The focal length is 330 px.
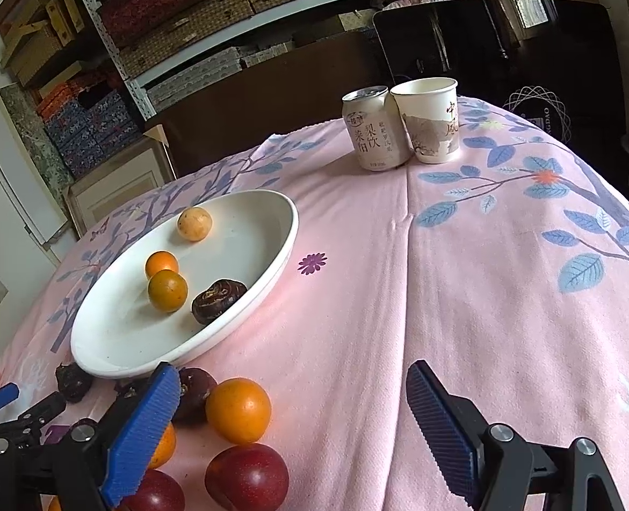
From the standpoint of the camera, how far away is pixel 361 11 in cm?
94.9

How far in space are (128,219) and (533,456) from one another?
26.50 inches

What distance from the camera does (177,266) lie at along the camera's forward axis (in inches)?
12.51

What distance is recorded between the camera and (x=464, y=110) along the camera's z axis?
0.41 m

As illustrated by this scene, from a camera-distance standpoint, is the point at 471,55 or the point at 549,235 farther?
the point at 471,55

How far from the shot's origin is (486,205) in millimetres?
246

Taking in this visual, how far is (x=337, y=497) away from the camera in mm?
127

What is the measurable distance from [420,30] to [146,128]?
1058mm

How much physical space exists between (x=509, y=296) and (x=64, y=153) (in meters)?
1.82

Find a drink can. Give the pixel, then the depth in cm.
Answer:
(374, 130), 33.5 cm

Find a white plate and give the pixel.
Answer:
(250, 212)

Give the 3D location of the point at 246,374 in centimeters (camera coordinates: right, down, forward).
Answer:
(-4.5, 8.0, 21.0)

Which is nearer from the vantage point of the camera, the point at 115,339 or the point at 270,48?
the point at 115,339

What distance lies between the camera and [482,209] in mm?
245

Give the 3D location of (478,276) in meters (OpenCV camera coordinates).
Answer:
(0.108, 0.012, 0.198)

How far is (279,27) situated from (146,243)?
1.10m

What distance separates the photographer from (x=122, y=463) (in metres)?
0.06

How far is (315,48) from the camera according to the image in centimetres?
95.3

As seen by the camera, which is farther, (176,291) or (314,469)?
(176,291)

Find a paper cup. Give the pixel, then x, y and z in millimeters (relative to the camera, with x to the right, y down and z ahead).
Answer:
(431,122), at (119, -136, 304)
